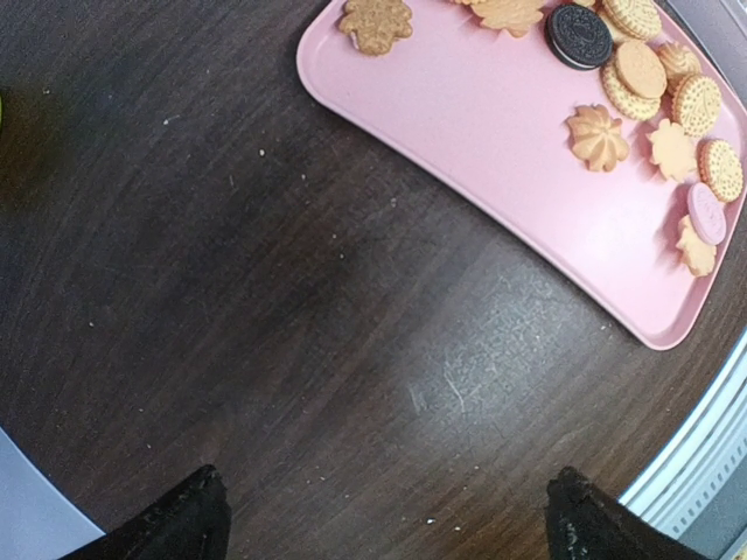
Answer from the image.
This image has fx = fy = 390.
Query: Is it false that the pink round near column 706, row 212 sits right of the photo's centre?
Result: no
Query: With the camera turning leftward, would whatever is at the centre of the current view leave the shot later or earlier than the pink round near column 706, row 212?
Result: later
